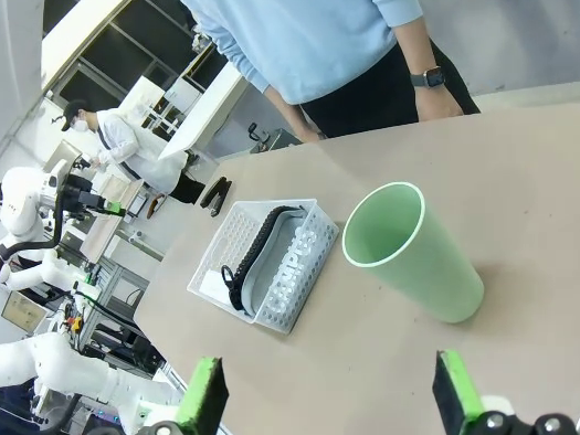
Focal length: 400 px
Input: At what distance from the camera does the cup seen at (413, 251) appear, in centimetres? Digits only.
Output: 30.4
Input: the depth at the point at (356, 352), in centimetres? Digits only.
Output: 47.9
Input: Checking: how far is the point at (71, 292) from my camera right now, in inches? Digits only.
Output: 86.3
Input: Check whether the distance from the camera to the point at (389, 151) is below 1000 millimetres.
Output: Yes.
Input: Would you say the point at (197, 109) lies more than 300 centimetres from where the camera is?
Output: No.
